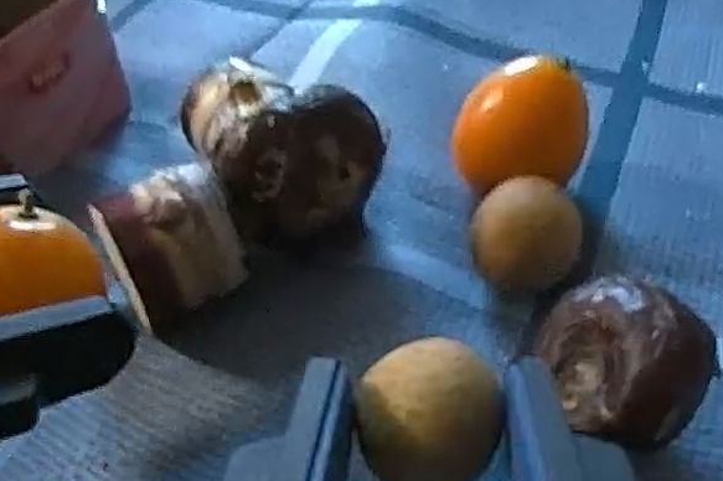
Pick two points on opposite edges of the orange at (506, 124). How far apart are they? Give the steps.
Real span ≈ 3.5 cm
Endpoints: (453, 131), (588, 114)
Span in the image = √((588 - 453)² + (131 - 114)²) = 136 px
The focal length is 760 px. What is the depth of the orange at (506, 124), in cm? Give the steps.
Depth = focal length × real span / span in the image = 760 × 3.5 / 136 = 19.6 cm
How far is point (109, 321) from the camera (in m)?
0.119
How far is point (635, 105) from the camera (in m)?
0.239
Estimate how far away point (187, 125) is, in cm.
20.4
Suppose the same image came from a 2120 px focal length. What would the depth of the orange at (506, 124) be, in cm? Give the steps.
Depth = focal length × real span / span in the image = 2120 × 3.5 / 136 = 54.6 cm
